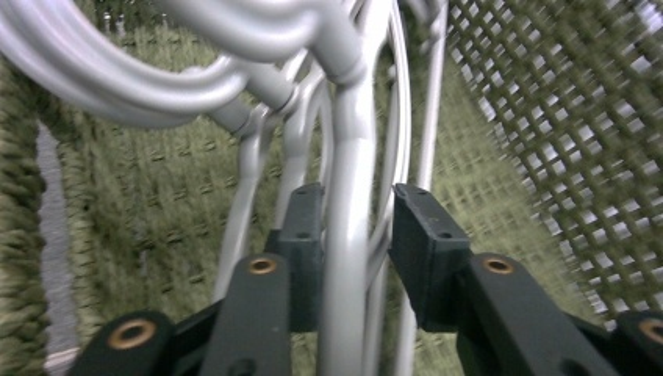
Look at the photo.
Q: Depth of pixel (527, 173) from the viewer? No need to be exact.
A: The camera sees pixel (527, 173) at a depth of 24cm.
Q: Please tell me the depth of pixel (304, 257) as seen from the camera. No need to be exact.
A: In camera coordinates, pixel (304, 257) has a depth of 7cm.
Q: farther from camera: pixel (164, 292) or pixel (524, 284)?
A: Seen from the camera, of pixel (164, 292) and pixel (524, 284) the further one is pixel (164, 292).
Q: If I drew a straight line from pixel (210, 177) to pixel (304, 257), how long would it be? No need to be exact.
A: The segment joining pixel (210, 177) and pixel (304, 257) has a length of 13cm.
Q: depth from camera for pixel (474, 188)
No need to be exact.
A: The camera's distance to pixel (474, 188) comes out to 23cm.
